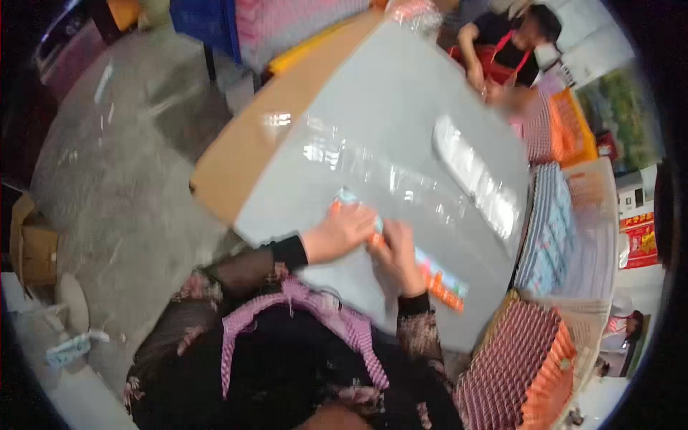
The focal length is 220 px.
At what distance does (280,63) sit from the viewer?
0.495 metres

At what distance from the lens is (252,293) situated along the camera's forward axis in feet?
1.118

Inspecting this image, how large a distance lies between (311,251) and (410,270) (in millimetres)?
197

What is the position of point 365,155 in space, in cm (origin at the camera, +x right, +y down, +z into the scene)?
(7.3, -13.5, 50.0)

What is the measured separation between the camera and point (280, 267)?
1.223ft

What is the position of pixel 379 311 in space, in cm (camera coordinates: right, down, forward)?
(10.6, 23.0, 48.0)

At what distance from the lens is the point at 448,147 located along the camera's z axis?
0.570 metres

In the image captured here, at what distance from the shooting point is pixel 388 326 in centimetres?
47.9

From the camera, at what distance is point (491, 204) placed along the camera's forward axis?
1.931 ft

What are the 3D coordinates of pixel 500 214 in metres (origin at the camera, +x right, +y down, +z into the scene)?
(0.549, 0.003, 0.583)

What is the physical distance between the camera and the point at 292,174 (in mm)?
448

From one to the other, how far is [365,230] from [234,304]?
0.271 meters

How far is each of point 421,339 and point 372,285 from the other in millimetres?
172

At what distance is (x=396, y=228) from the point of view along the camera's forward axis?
1.461 ft

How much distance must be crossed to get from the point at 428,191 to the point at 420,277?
23.2 centimetres

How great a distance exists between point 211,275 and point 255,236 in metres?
0.119

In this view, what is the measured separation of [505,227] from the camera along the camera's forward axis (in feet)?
1.873
